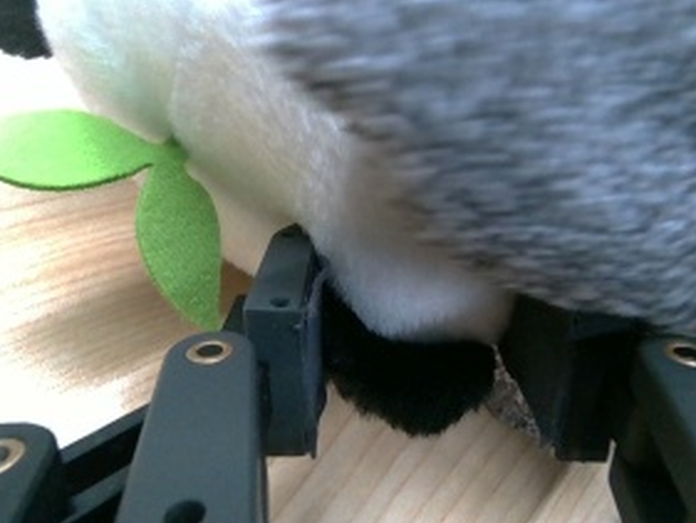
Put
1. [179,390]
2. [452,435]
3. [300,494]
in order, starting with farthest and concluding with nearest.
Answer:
[452,435] > [300,494] > [179,390]

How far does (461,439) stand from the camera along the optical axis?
0.473 feet

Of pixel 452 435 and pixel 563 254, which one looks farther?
pixel 452 435

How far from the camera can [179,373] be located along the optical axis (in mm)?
66

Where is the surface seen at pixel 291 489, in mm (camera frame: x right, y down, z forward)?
(-13, 52, 122)

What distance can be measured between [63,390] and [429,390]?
7.9 centimetres

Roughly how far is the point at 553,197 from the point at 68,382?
0.345 feet

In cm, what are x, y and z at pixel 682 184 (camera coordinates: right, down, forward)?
(4.8, -1.1, 7.6)

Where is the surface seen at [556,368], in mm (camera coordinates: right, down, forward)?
(31, 16, 78)

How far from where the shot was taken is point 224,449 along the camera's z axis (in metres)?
0.055

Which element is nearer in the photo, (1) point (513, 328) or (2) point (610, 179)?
(2) point (610, 179)

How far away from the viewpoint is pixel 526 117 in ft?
0.225

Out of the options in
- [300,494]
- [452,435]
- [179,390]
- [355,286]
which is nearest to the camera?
[179,390]

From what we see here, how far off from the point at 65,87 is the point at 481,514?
0.544 feet

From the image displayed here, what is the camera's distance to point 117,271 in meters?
0.134

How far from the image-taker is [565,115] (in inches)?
2.71

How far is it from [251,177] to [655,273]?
0.224ft

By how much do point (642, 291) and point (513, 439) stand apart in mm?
82

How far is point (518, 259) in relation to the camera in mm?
83

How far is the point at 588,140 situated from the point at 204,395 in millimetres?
59

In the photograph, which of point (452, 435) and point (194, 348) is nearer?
point (194, 348)

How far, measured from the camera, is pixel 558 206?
75 mm

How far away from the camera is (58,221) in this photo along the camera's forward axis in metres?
0.135
